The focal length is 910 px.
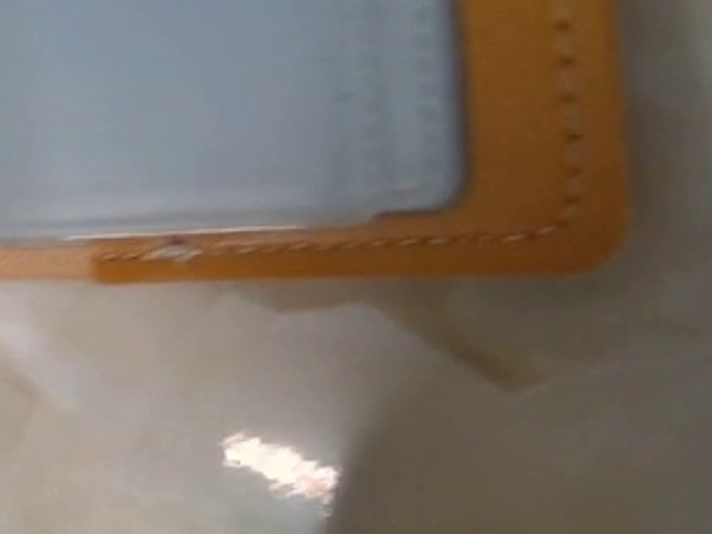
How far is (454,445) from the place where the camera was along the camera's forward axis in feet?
0.305

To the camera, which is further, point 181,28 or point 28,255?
point 28,255

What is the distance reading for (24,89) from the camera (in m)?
0.098

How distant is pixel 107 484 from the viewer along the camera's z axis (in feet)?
0.376

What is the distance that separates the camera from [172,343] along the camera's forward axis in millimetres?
107

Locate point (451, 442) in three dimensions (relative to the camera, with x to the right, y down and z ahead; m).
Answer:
(0.009, 0.018, 0.093)

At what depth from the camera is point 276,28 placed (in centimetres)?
8.5

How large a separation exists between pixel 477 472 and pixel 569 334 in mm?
17

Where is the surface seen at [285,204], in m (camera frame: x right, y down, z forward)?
(-0.007, -0.006, 0.088)

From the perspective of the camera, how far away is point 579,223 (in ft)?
0.263

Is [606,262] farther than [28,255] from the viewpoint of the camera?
No

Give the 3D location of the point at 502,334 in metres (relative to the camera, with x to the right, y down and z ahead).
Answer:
(0.014, 0.006, 0.089)

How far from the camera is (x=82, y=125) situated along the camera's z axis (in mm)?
95

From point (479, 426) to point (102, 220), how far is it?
4.5cm

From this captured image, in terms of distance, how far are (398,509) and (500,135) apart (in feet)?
0.136

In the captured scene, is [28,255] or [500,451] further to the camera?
[28,255]

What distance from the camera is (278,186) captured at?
88 mm

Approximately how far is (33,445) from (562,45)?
0.280 feet

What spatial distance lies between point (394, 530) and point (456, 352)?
0.83 inches

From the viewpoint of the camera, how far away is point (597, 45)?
77 mm

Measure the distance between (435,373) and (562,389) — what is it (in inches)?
0.49
